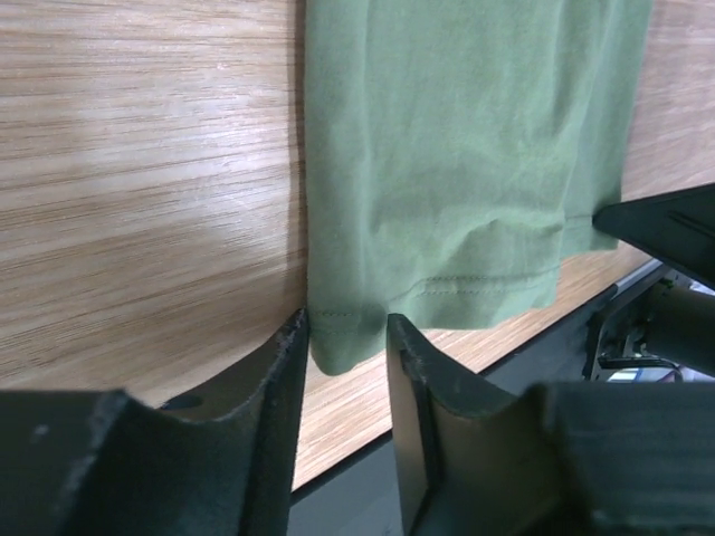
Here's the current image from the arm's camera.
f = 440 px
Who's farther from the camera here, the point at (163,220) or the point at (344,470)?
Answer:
Seen from the camera, of the point at (163,220) and the point at (344,470) the further one is the point at (344,470).
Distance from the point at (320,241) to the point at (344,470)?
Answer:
A string stretched from the point at (344,470) to the point at (320,241) would measure 103 millimeters.
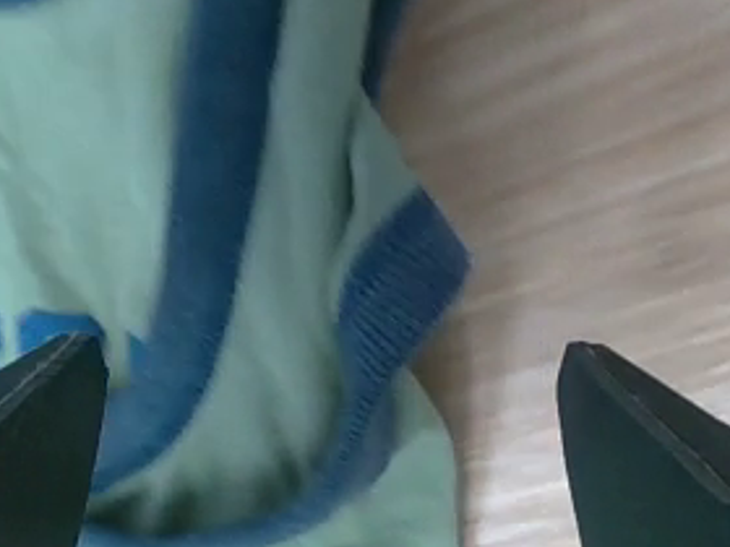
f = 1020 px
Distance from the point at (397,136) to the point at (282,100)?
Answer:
A string stretched from the point at (282,100) to the point at (397,136) would measure 25 millimeters.
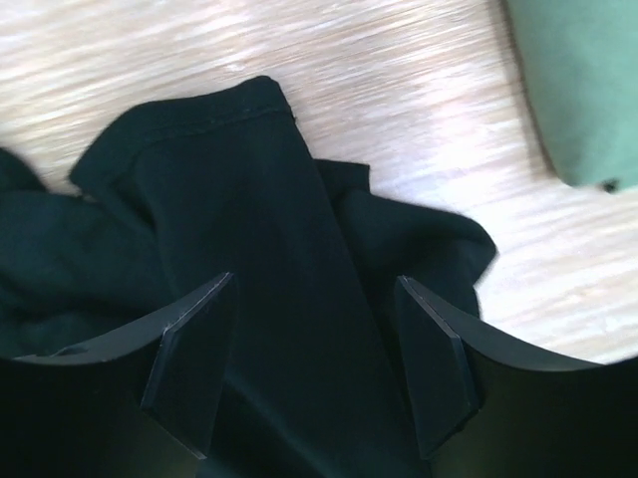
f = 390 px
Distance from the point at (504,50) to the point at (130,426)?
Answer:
A string stretched from the point at (130,426) to the point at (504,50) would measure 208 millimeters.
